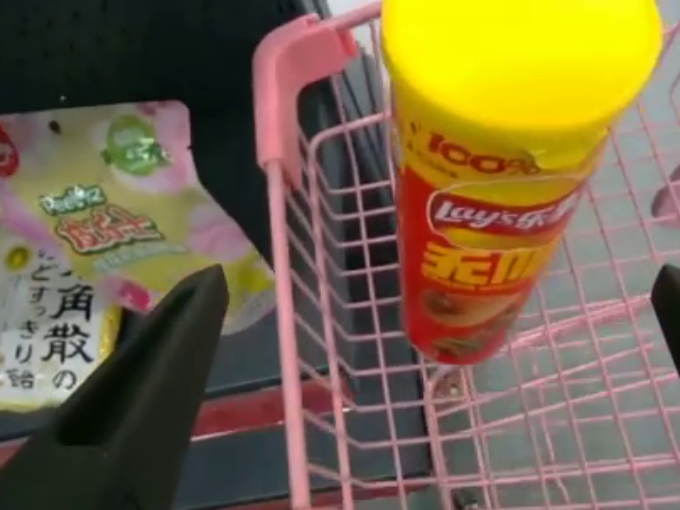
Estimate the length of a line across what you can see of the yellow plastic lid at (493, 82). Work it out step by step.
Real span ≈ 6.1 cm
Edge pixels: (393, 82), (645, 82)
Apparent span = 645 - 393 = 252 px
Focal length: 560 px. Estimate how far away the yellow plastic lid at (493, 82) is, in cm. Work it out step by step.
Depth = focal length * real span / apparent span = 560 * 6.1 / 252 = 13.6 cm
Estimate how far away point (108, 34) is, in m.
0.464
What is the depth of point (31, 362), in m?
0.467
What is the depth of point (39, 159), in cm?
33.6
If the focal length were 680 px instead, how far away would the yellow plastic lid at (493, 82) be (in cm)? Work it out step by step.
Depth = focal length * real span / apparent span = 680 * 6.1 / 252 = 16.5 cm
